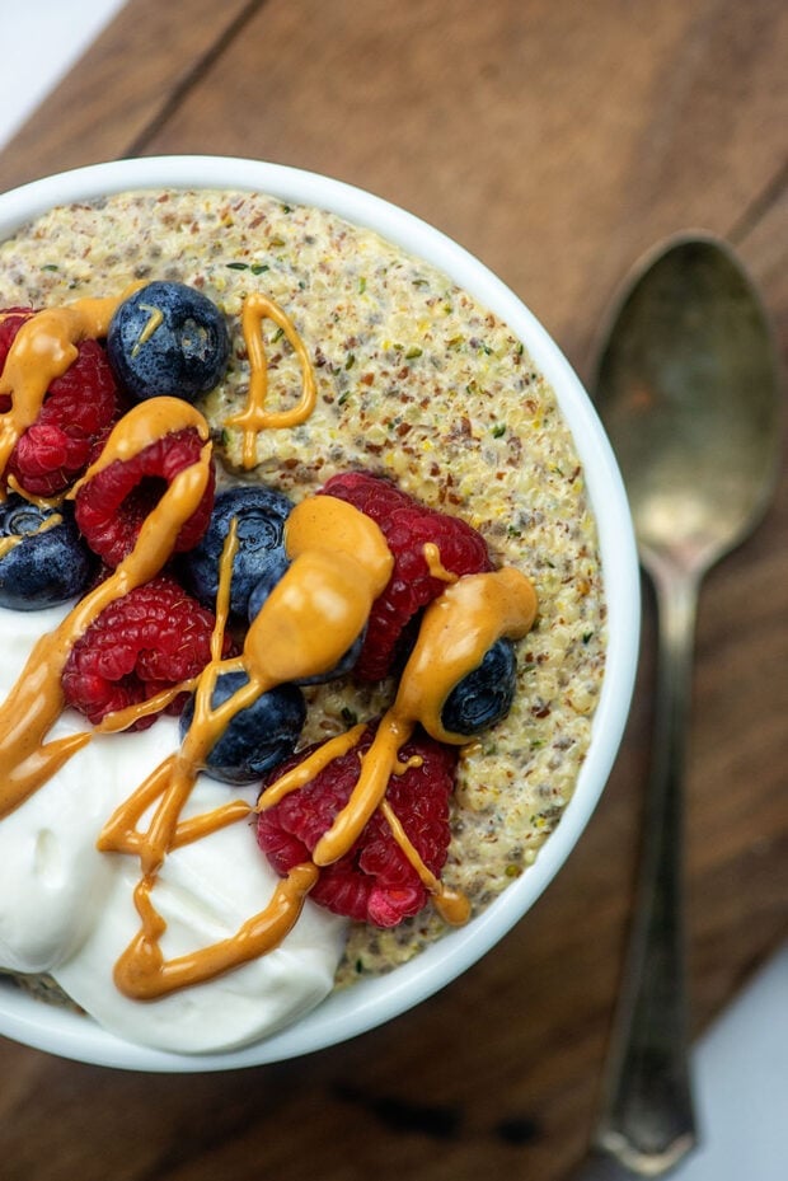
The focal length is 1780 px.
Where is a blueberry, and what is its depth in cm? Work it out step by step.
Position in the image: (251, 543)
Endpoints: (205, 604), (268, 488)
Apparent size = √((268 − 205)² + (604 − 488)²) = 132 px
True size ≈ 1.7 cm
Distance = focal length × true size ÷ apparent size = 1780 × 1.7 ÷ 132 = 22.9 cm
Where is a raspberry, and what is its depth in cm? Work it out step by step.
Position in the image: (408, 563)
Endpoints: (385, 675), (406, 495)
Apparent size = √((406 − 385)² + (675 − 495)²) = 181 px
True size ≈ 2.2 cm
Distance = focal length × true size ÷ apparent size = 1780 × 2.2 ÷ 181 = 21.6 cm
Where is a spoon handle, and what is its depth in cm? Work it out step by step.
Position in the image: (656, 927)
Endpoints: (636, 1176), (676, 571)
Apparent size = √((676 − 636)² + (1176 − 571)²) = 606 px
True size ≈ 9.9 cm
Distance = focal length × true size ÷ apparent size = 1780 × 9.9 ÷ 606 = 29.1 cm
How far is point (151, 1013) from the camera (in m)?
0.231
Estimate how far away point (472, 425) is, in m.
0.229
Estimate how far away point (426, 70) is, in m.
0.291
